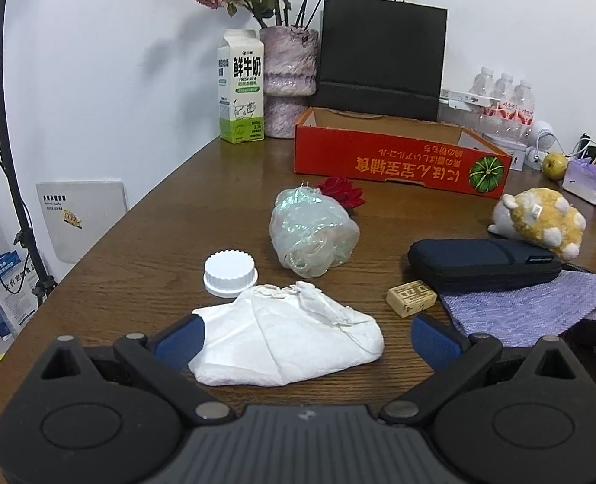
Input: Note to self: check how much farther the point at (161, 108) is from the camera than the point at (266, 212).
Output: roughly 15.6 inches
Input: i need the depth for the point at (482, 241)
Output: roughly 9.3 inches
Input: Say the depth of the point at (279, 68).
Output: roughly 22.6 inches
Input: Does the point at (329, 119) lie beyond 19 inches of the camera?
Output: yes
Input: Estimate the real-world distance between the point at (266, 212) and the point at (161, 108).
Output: roughly 23.8 inches
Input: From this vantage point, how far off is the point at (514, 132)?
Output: roughly 25.7 inches
